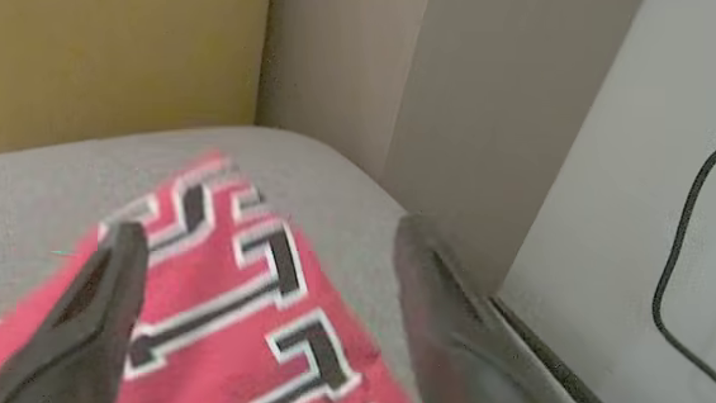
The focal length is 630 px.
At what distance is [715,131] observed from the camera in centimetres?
54.5

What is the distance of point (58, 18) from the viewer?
42.6cm

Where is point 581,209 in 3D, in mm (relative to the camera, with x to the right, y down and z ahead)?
(222, 8, 671)

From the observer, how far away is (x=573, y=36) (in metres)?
0.544

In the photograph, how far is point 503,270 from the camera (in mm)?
761

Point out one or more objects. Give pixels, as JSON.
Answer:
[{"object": "jersey", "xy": [273, 356]}, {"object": "thin black cable", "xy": [684, 219]}]

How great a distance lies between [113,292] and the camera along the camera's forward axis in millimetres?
87

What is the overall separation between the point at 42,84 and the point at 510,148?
40.9 centimetres

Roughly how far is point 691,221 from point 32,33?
55.8 centimetres

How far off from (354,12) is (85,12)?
0.203 metres

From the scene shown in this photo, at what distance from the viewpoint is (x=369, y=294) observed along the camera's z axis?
0.333 metres

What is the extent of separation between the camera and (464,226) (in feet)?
2.101

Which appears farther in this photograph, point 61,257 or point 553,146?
point 553,146

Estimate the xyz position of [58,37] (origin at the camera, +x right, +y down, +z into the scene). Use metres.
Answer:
(-0.221, -0.123, 0.435)

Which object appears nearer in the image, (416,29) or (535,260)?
(416,29)

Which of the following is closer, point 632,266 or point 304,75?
point 304,75

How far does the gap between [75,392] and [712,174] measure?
1.900ft

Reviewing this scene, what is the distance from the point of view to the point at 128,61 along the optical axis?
1.574 feet
